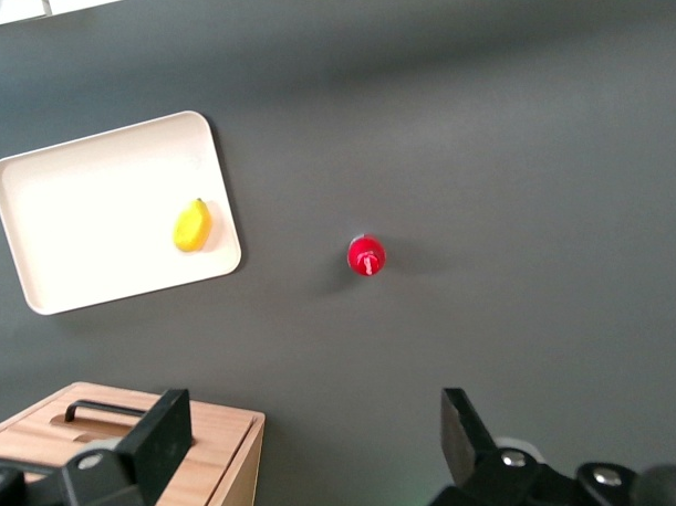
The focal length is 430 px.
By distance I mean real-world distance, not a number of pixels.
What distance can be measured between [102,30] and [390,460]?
2.762ft

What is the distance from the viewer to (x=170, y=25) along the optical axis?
659 mm

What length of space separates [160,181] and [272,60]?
10.32 inches

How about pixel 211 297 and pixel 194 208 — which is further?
pixel 211 297

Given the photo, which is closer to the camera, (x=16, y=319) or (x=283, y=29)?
(x=283, y=29)

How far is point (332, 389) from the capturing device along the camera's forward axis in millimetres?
712

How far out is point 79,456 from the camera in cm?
10.0

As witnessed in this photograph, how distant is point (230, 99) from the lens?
668mm

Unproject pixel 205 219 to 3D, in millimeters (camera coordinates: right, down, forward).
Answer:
(-207, -53, 664)

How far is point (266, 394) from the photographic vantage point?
716 mm

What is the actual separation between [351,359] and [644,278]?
490 mm

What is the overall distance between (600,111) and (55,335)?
95.6cm

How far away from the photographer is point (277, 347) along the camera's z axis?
0.707 meters

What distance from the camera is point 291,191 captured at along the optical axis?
0.680m

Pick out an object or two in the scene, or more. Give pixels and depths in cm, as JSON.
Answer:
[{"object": "cream-white tray", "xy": [79, 228], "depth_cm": 69.4}]

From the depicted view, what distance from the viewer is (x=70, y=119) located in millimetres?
677

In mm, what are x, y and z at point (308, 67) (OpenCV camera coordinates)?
(-47, -289, 660)
